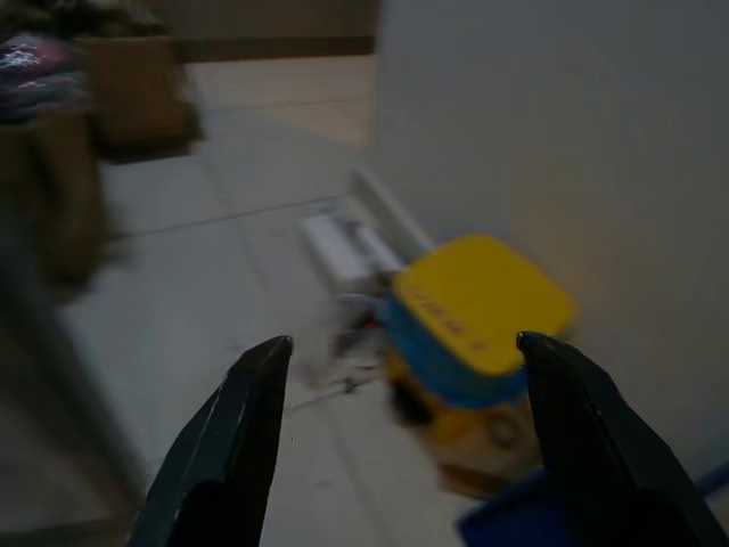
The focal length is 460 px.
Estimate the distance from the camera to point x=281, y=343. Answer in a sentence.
The estimated depth of point x=281, y=343 from the camera is 0.108 m.
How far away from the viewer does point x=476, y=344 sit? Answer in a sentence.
The distance between the camera and point x=476, y=344 comes out to 0.698 m.
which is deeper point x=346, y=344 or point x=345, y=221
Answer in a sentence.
Given point x=346, y=344 and point x=345, y=221, the farther one from the lens is point x=345, y=221.
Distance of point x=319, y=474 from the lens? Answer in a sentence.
The range from the camera to point x=319, y=474 is 0.837 m.
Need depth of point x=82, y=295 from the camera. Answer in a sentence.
The z-distance from the camera to point x=82, y=295 is 1.029 m.
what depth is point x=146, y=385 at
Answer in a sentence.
Point x=146, y=385 is at a depth of 0.896 m.
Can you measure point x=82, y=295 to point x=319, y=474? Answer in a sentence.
Measured point to point, point x=82, y=295 and point x=319, y=474 are 0.661 m apart.
